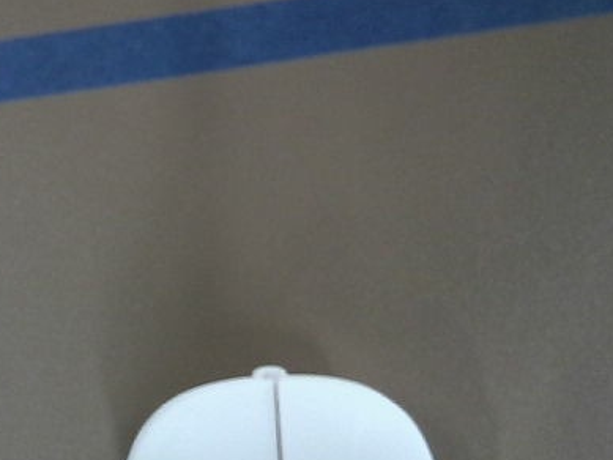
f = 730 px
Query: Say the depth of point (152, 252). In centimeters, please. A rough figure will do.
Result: 14 cm
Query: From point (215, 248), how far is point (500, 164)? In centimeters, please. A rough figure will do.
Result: 6 cm
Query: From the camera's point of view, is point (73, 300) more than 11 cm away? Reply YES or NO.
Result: YES
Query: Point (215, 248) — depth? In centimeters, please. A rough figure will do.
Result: 14 cm
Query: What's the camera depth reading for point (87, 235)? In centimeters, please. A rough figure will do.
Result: 13 cm
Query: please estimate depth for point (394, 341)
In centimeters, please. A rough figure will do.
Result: 15 cm
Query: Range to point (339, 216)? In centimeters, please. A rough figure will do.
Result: 14 cm
